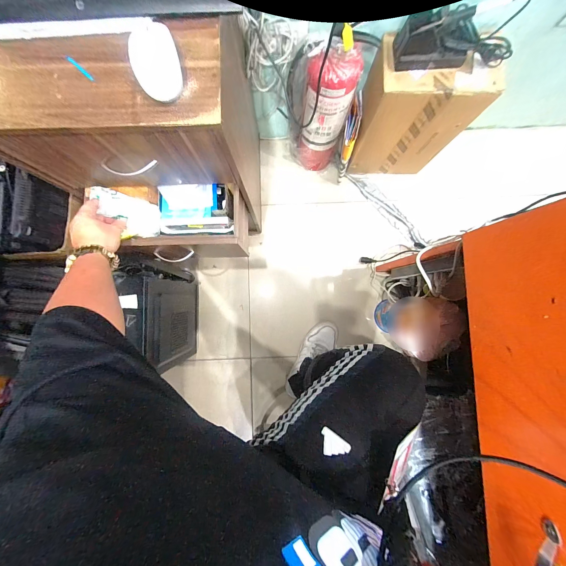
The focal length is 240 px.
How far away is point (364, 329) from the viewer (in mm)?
967

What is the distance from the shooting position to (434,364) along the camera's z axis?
85.5cm

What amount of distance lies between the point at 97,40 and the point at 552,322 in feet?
2.320

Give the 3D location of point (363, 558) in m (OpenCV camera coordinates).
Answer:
(0.072, 0.249, 0.218)

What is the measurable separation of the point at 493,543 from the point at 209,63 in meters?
0.835

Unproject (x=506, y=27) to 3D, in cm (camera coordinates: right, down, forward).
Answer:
(56.0, -64.1, 60.6)

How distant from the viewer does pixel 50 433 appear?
17.5cm

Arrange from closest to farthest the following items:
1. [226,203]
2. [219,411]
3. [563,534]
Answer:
[563,534]
[226,203]
[219,411]

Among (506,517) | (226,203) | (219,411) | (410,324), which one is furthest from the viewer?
(219,411)

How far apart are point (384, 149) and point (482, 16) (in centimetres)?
33.9

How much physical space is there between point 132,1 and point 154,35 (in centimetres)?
8.1

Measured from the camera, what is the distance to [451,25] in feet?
1.748

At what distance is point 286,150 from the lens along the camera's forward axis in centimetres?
101.2

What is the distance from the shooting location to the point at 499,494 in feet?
1.166

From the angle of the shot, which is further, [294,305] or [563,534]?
[294,305]

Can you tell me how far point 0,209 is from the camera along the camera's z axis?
51.0 cm

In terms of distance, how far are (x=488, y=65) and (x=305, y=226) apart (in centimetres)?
64.5

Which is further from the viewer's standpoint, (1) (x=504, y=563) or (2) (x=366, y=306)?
(2) (x=366, y=306)

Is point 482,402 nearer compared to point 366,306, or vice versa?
point 482,402

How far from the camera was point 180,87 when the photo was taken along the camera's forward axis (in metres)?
0.340

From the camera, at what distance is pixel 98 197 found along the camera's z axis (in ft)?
1.730

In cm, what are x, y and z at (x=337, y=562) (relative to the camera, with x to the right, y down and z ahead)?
(4.4, 22.8, 19.7)

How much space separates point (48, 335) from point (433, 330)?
0.774 meters
